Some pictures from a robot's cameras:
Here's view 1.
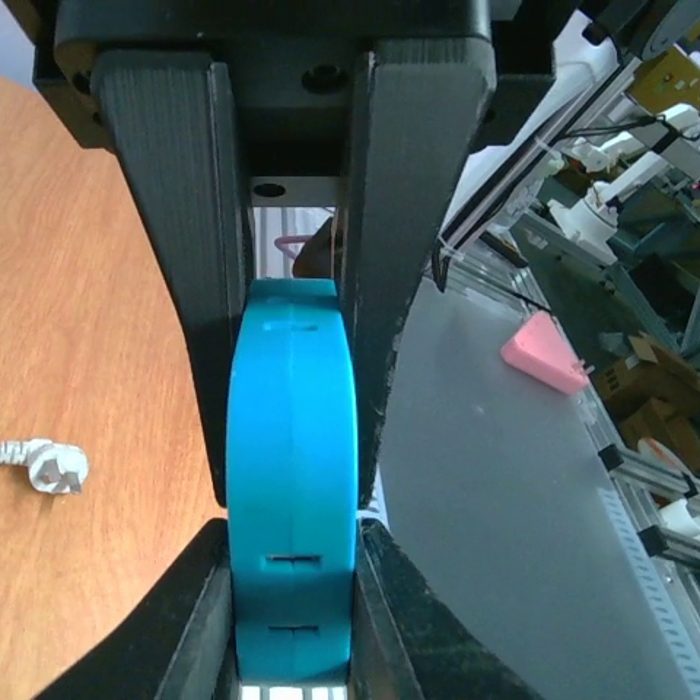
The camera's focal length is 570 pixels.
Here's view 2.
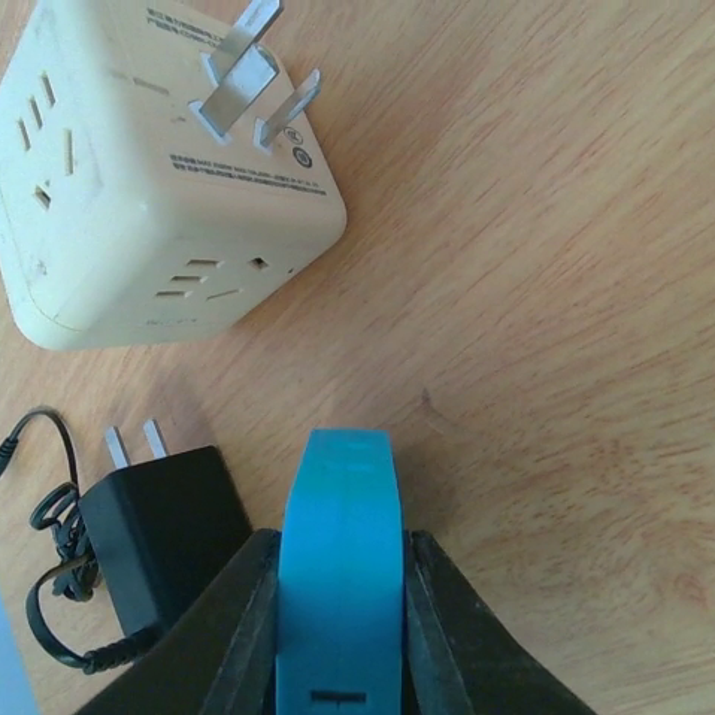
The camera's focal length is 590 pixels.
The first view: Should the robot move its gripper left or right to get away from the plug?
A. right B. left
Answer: A
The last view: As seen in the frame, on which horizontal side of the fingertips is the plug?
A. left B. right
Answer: A
